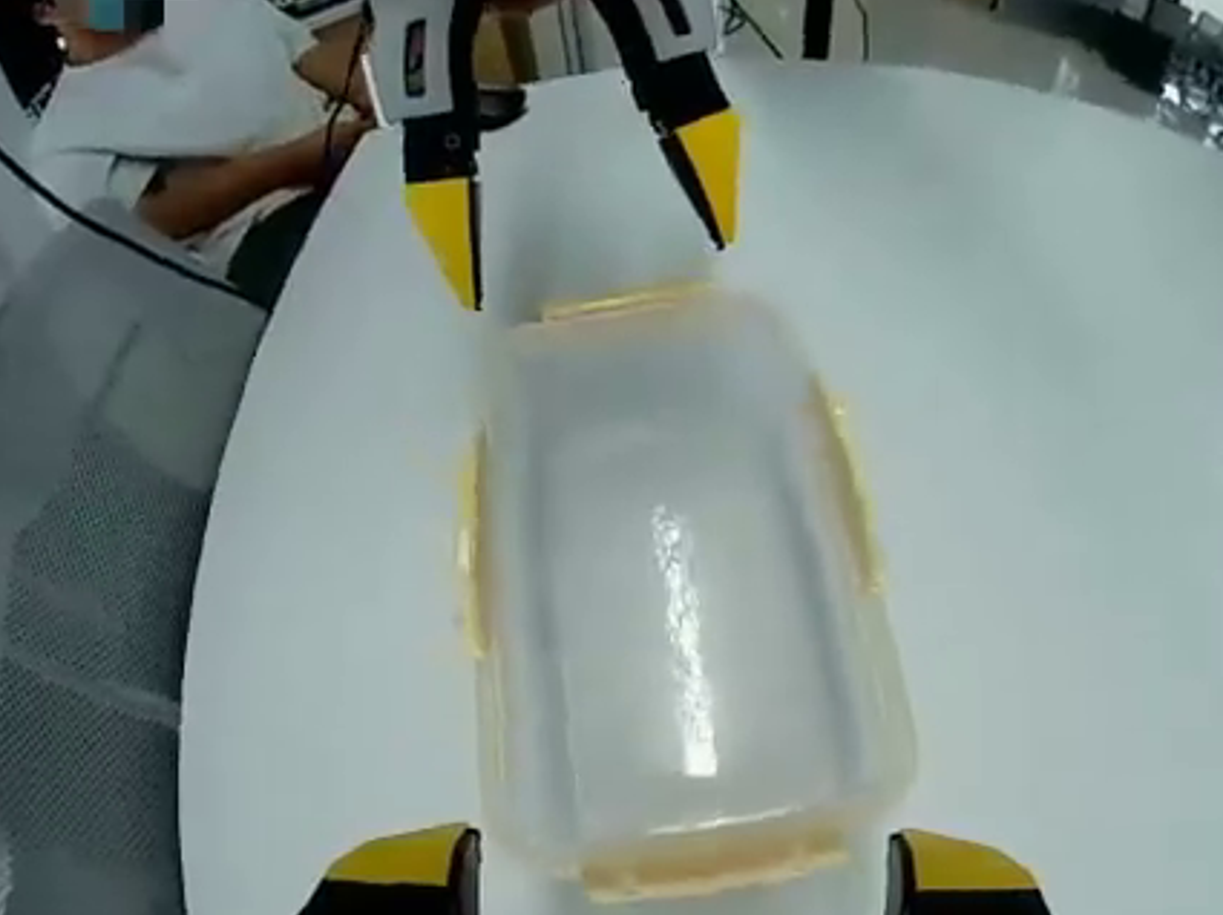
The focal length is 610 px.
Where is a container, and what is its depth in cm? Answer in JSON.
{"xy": [692, 703], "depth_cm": 21.4}
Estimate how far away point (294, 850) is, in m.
0.19
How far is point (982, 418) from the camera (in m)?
0.26
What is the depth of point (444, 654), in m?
0.23
